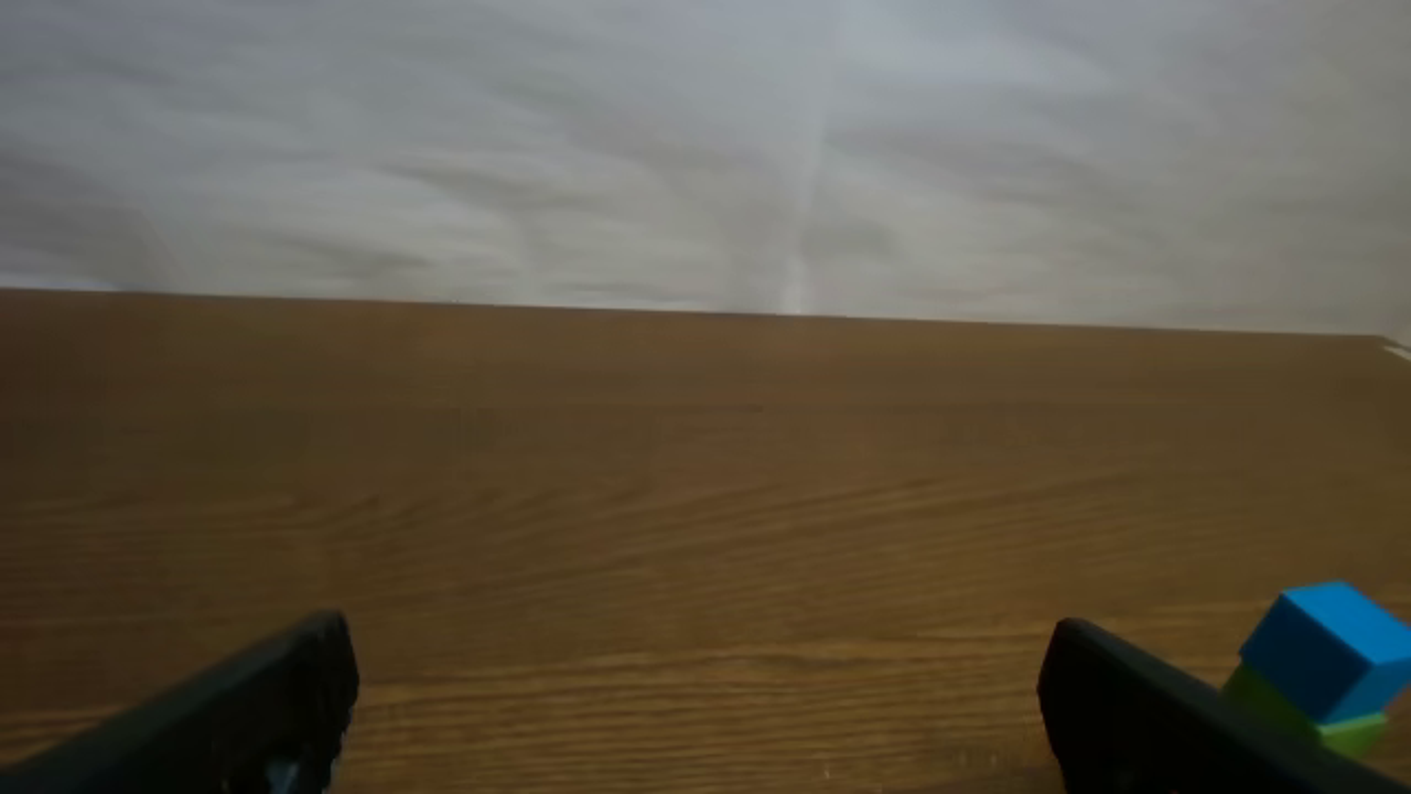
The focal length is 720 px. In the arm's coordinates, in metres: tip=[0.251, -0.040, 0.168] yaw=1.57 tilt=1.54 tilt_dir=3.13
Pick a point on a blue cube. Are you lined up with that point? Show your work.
Blue cube: at (1323, 647)
Going straight down, the gripper lands: below the image
Gap right in the image ~ 0.197 m
Gap up in the image ~ 0.088 m
Image right, in the arm's axes = (cos(yaw), sin(yaw)) = (cos(1.57), sin(1.57)) = (0.001, 1.000)
Image up, in the arm's axes = (-sin(yaw), cos(yaw)) = (-1.000, 0.001)
Move = gap right * image right + gap up * image up = 0.197 * (0.001, 1.000) + 0.088 * (-1.000, 0.001) = (-0.088, 0.197) m
New position = tip + move = (0.251, -0.040) + (-0.088, 0.197) = (0.163, 0.157) m
Length of the move = sqrt((-0.088)**2 + 0.197**2) = 0.216 m
Lined up (within 0.02 m)? 0.216 >= 0.02, so no
